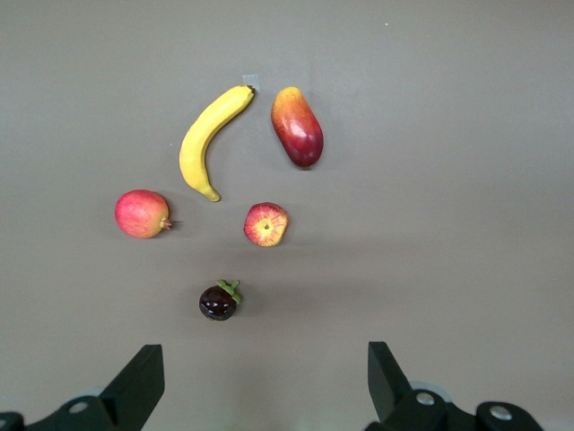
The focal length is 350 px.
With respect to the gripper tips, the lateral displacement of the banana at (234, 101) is seventy-four millimetres left.
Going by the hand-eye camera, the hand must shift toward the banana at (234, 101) up.
